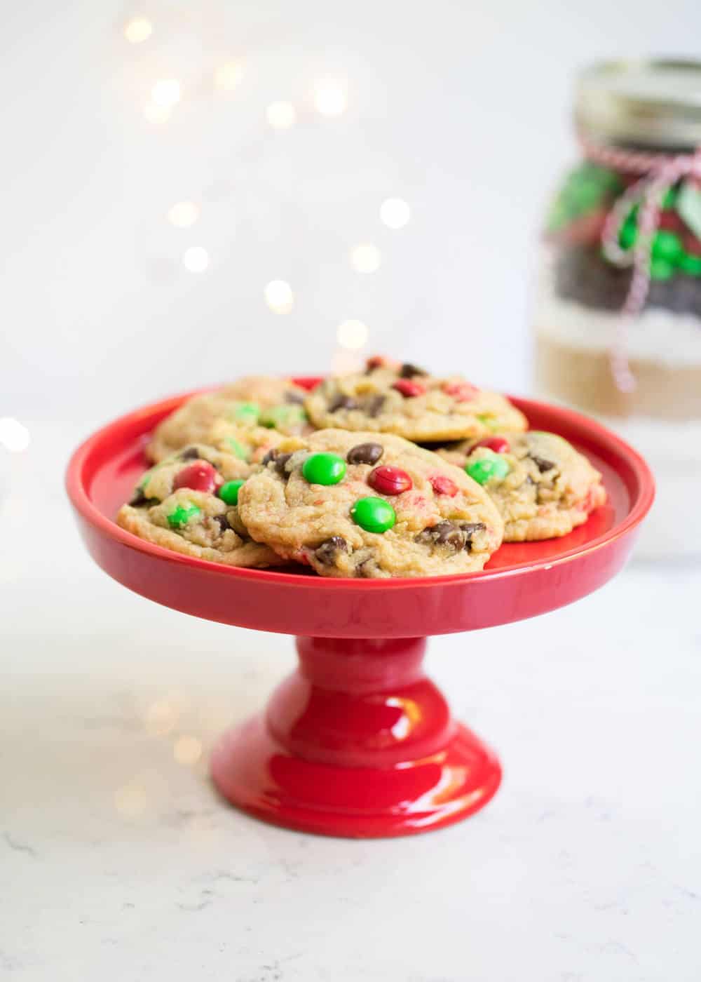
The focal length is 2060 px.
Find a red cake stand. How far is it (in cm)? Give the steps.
Position in the image: (362, 643)
Opposite edges: (118, 581), (620, 565)
Size in pixels = √((620 - 118)² + (581 - 565)²) = 502 px
Physical size ≈ 17.6 cm
Distance = focal length · physical size / size in pixels = 2060 · 17.6 / 502 = 72.2 cm
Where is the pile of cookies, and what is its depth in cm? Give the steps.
Position in the image: (357, 475)
Opposite edges: (144, 475), (600, 475)
Size in pixels = 600 - 144 = 456 px
Physical size ≈ 15.2 cm
Distance = focal length · physical size / size in pixels = 2060 · 15.2 / 456 = 68.7 cm
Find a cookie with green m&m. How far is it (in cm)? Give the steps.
Position in the image: (369, 508)
Opposite edges: (240, 488), (500, 527)
Size in pixels = √((500 - 240)² + (527 - 488)²) = 263 px
Physical size ≈ 8.5 cm
Distance = focal length · physical size / size in pixels = 2060 · 8.5 / 263 = 66.6 cm
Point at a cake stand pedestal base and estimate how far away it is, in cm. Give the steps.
Position in the image: (357, 748)
Opposite edges: (217, 745), (492, 753)
Size in pixels = √((492 - 217)² + (753 - 745)²) = 275 px
Physical size ≈ 9.8 cm
Distance = focal length · physical size / size in pixels = 2060 · 9.8 / 275 = 73.4 cm
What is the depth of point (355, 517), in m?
0.654
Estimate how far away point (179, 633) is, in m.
0.846
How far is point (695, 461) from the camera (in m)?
0.902
